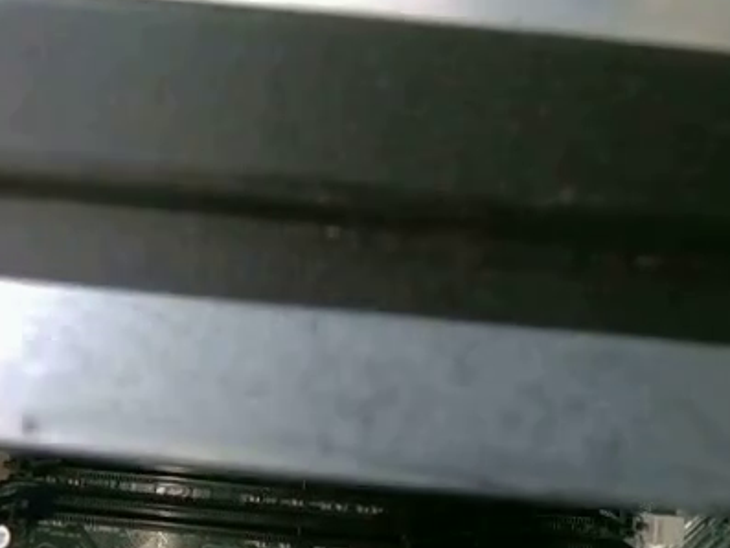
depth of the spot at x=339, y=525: 17.0 centimeters
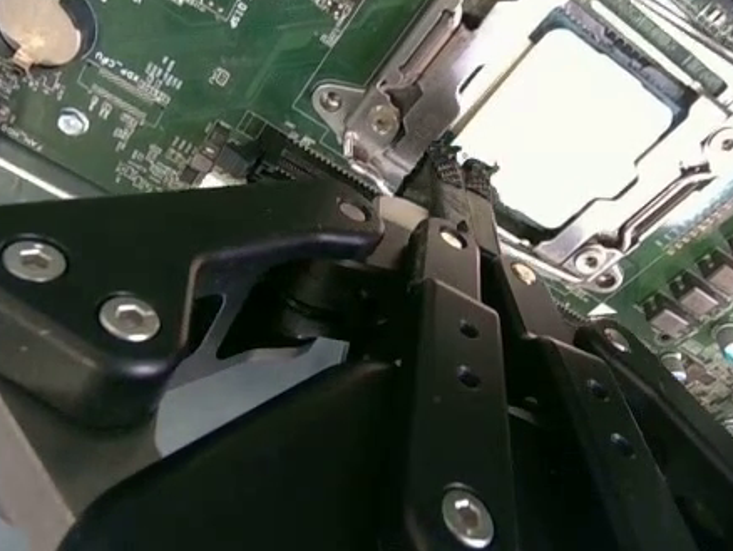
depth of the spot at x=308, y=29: 15.2 centimeters
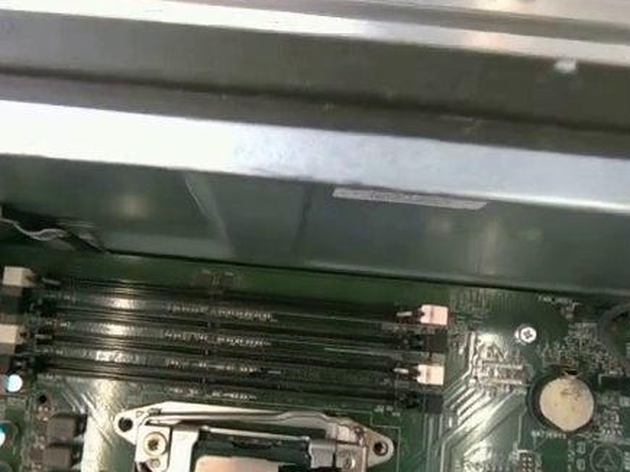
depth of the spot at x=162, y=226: 17.7 centimeters
